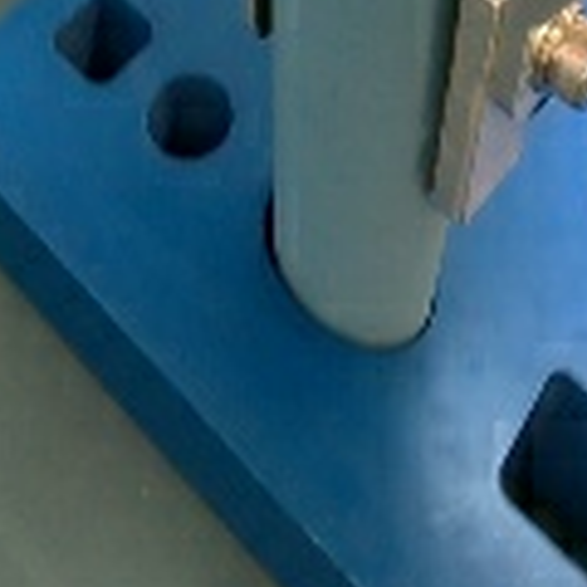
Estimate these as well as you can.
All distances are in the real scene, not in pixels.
Distance (the spot at (501, 545), the spot at (476, 447))	16 mm
true distance the spot at (423, 423) to the spot at (491, 428)	15 mm
the spot at (476, 447) distance to camera	164 mm
